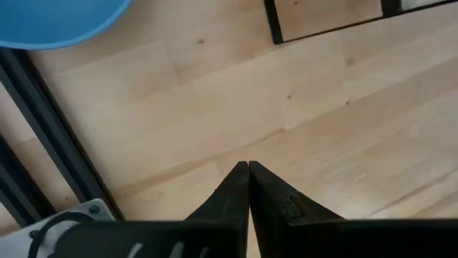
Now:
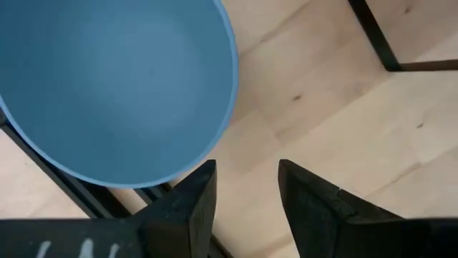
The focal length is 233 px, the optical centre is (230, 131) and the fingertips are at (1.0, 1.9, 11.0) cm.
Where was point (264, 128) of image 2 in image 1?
[165, 61]
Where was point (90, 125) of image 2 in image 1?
out of view
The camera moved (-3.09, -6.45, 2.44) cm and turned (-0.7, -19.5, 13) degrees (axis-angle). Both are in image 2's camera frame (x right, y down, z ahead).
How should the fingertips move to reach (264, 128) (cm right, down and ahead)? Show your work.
Match in image 1: (165, 61)
Lens distortion: small
Corrected for the turn = (165, 61) rotated by (0.7, 19.5, -13) degrees = (231, 68)
Parallax in y = 68 - 128 = -60 px
Pixels from centre = 68 - 131 = -63 px
Depth = (focal length * move down - pixels from centre * move ahead) / parallax = (233 * (-6.45) - (-63) * 2.44) / (-60) = (-1502.85 - (-153.72)) / (-60) = -1349.13 / (-60) = 22.5 cm
Right of the camera = (x - centre x) * depth / focal length = (264 - 230) * 22.5 / 233 = 3.3 cm
Down from the camera = (y - centre y) * depth / focal length = (128 - 131) * 22.5 / 233 = -0.3 cm
From the fingertips = (right, down, depth) - fingertips = (3.3, -0.3, 22.5) - (1.0, 1.9, 11.0) = (2.3, -2.2, 11.5) cm
Between the fingers? no
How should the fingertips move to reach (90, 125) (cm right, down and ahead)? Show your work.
Match in image 1: out of view, so can't triangulate
Depth ~ 19.6 cm
Right of the camera ~ -12.0 cm
Down from the camera ~ -0.5 cm
From the fingertips = (right, down, depth) - fingertips = (-12.0, -0.5, 19.6) - (1.0, 1.9, 11.0) = (-13.0, -2.4, 8.6) cm
Between the fingers? no
